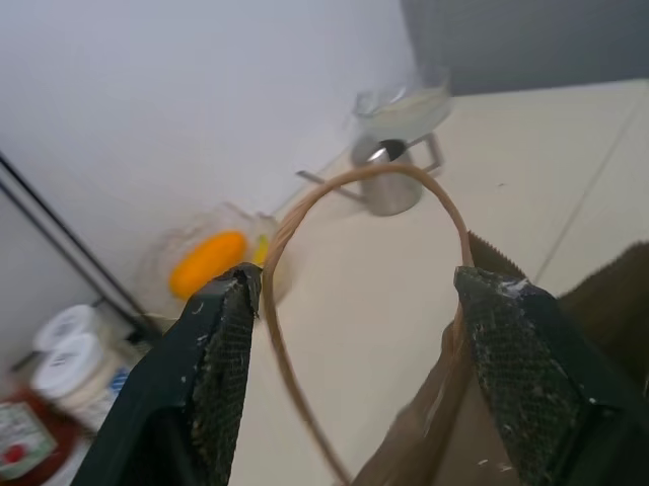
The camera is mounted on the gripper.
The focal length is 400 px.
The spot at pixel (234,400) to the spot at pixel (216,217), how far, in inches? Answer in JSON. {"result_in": 19.7}
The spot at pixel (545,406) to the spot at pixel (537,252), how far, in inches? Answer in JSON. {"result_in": 13.7}
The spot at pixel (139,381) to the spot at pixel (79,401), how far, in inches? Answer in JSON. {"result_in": 14.3}
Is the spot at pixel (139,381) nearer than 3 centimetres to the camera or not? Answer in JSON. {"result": false}
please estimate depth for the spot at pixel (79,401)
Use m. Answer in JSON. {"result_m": 0.348}
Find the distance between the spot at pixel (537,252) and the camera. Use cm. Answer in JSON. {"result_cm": 37.3}
